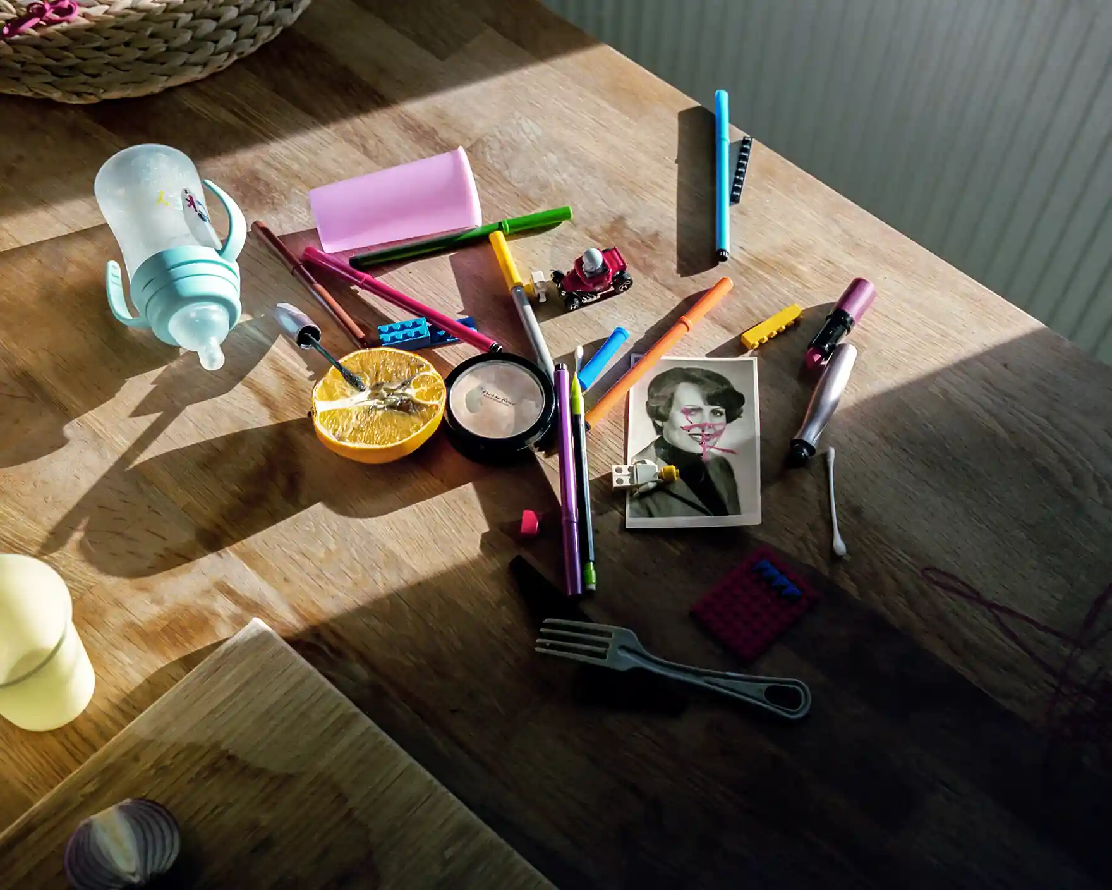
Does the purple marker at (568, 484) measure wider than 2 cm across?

no

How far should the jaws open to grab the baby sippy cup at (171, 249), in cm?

9.5

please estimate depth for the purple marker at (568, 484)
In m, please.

0.982

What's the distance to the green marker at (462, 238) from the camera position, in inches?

42.7

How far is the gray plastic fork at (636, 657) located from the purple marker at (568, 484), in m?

0.117

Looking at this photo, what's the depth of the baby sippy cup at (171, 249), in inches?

38.5

